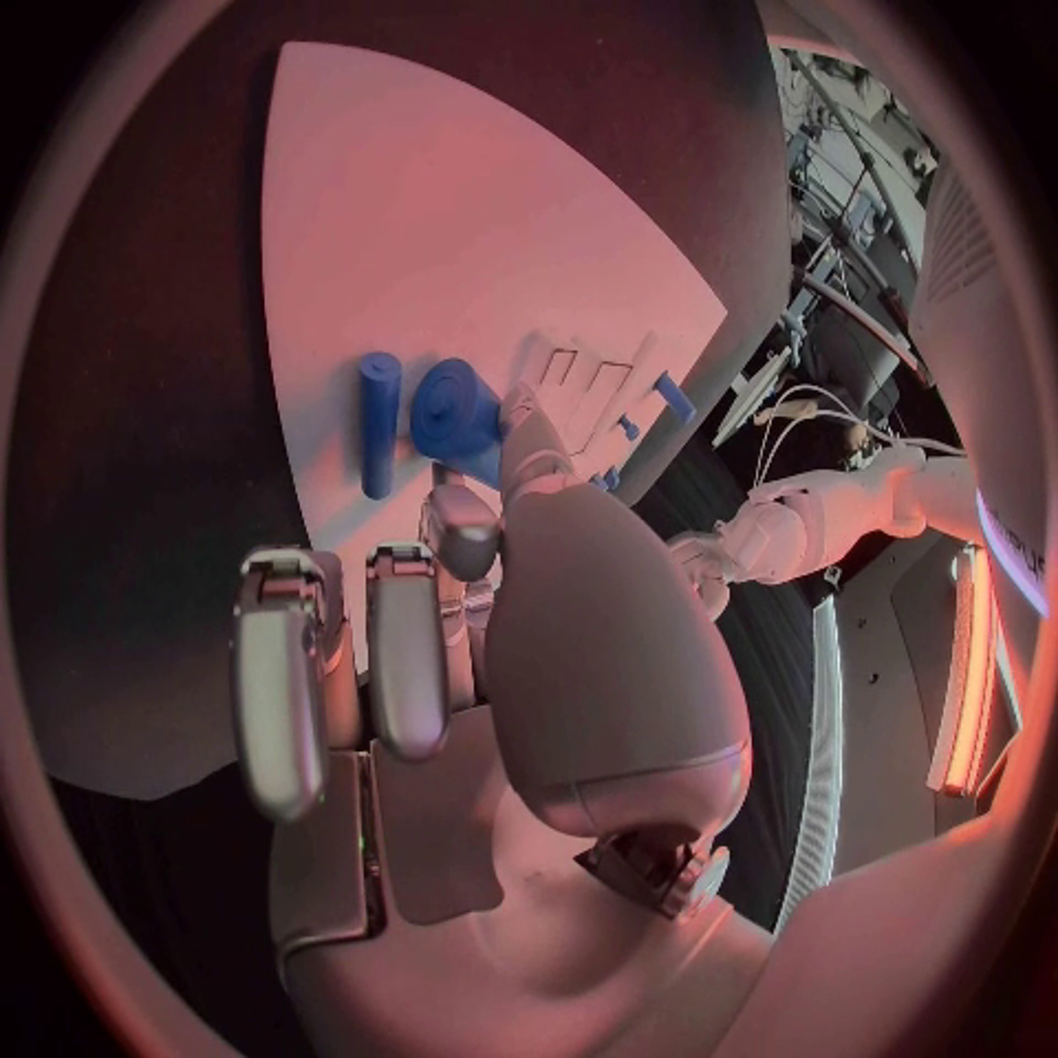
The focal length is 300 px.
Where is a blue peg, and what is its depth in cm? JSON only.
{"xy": [378, 426], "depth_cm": 9.1}
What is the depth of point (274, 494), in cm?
9.4
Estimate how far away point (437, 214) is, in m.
0.067
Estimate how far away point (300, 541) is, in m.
0.118
